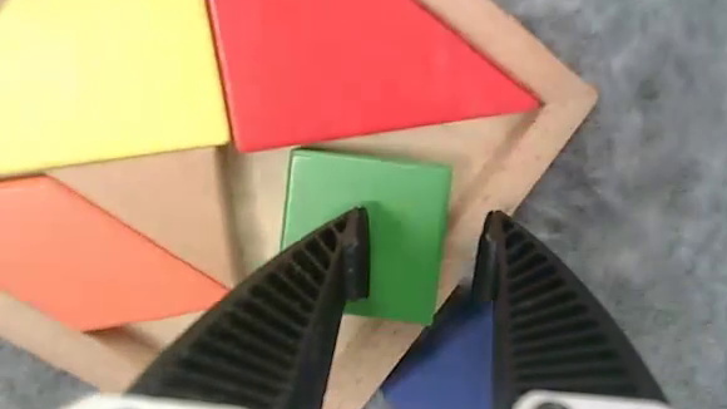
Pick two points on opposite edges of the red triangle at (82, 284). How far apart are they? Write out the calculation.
Real size ≈ 2.6 cm
Endpoints: (60, 321), (122, 223)
Apparent size = sqrt((122 - 60)^2 + (321 - 223)^2) = 116 px
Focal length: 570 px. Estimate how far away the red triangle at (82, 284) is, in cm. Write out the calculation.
Distance from the camera = focal length * real size / apparent size = 570 * 2.6 / 116 = 12.8 cm
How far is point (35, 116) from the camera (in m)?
0.115
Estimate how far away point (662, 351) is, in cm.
16.4
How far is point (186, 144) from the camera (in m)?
0.122
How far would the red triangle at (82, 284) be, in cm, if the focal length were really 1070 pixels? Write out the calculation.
Distance from the camera = focal length * real size / apparent size = 1070 * 2.6 / 116 = 24.0 cm
